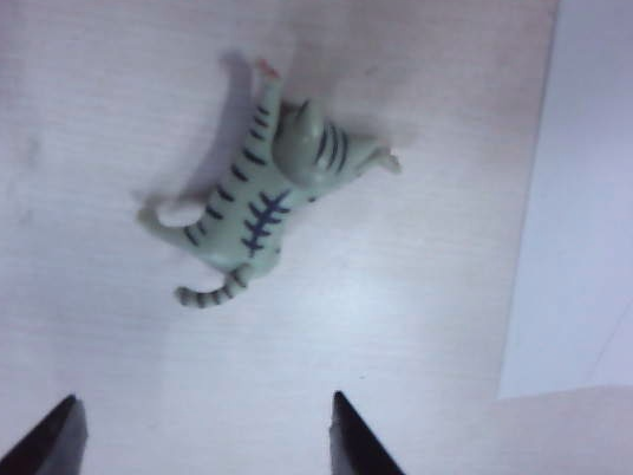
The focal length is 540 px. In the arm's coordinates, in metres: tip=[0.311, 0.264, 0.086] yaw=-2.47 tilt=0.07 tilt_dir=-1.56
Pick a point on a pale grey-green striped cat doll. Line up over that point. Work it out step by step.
Pale grey-green striped cat doll: pixel (295, 156)
Where the gripper would land: (220, 278)
Gap right in the picture: about 0.017 m
Gap up in the picture: about 0.030 m
Picture right, in the arm's axes = (cos(yaw), sin(yaw)) = (cos(-2.47), sin(-2.47)) = (-0.783, -0.622)
Picture up, in the arm's axes = (-sin(yaw), cos(yaw)) = (0.622, -0.783)
Move = gap right * picture right + gap up * picture up = 0.017 * (-0.783, -0.622) + 0.030 * (0.622, -0.783) = (0.005, -0.034) m
Target = tip + move = (0.311, 0.264) + (0.005, -0.034) = (0.316, 0.230) m
Length of the move = sqrt(0.005^2 + (-0.034)^2) = 0.034 m
Lined up already (within 0.02 m)? 0.034 >= 0.02, so no
